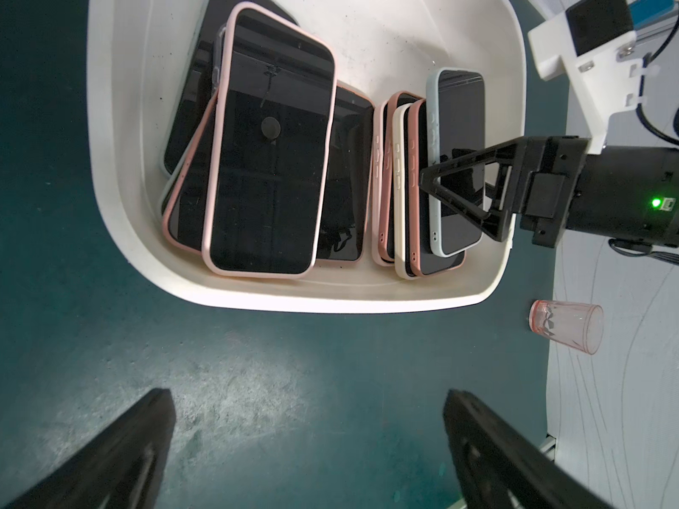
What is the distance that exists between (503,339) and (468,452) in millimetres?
451

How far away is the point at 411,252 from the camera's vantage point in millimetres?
272

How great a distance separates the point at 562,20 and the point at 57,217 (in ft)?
1.074

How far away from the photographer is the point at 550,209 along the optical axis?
0.656 ft

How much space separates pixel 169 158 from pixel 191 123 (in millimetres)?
27

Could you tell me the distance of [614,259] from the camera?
0.556m

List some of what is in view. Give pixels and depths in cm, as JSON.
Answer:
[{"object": "light-blue-cased phone", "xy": [458, 110], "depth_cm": 26.4}, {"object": "pink cup", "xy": [566, 326], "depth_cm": 48.6}]

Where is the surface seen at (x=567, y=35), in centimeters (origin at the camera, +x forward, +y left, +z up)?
(18.8, -13.9, 12.7)

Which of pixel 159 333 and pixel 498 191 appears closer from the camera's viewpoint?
pixel 159 333

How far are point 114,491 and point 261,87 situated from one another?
18.2cm

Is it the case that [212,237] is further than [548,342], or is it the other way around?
[548,342]

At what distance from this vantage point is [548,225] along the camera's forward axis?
205 millimetres

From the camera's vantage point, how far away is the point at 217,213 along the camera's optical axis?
157 millimetres

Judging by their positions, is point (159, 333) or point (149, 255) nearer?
point (149, 255)

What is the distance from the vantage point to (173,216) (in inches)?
6.02

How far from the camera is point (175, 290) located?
127 millimetres

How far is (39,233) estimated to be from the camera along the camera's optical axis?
0.148 meters

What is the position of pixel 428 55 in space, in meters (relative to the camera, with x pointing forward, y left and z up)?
(0.326, -0.098, 0.209)
